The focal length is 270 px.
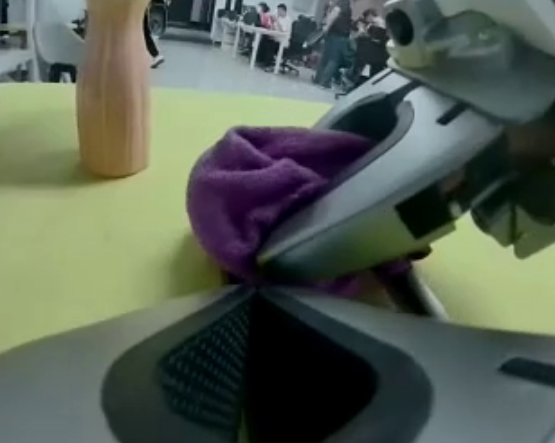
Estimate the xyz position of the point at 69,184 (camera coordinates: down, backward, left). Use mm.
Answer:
(-20, -163, 150)

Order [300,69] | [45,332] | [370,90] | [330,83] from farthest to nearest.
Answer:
[300,69]
[330,83]
[370,90]
[45,332]

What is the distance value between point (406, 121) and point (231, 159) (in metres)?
0.082

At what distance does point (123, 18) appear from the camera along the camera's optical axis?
0.116 meters

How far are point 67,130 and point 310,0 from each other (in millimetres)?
5997

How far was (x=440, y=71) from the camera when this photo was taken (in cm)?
10.5

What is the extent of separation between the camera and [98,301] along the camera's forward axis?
11.7 cm

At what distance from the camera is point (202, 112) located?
0.313 m

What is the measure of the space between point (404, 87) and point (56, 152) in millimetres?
262

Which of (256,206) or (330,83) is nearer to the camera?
(256,206)

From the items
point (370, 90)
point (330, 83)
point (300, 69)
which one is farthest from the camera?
point (300, 69)

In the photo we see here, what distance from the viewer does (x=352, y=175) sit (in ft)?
0.381

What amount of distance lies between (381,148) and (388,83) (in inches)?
1.92

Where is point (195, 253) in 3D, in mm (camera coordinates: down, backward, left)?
(20, -159, 48)

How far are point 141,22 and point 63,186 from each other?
12.9cm

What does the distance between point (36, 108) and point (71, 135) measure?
0.093 meters

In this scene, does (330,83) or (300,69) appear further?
(300,69)

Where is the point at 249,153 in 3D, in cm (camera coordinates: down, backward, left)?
(-3.1, -12.1, 1.3)

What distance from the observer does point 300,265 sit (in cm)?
12.6

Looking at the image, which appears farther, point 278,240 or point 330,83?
point 330,83

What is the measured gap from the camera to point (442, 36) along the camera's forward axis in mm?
97

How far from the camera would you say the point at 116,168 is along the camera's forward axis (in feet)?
0.575

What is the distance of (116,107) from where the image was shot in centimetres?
14.5
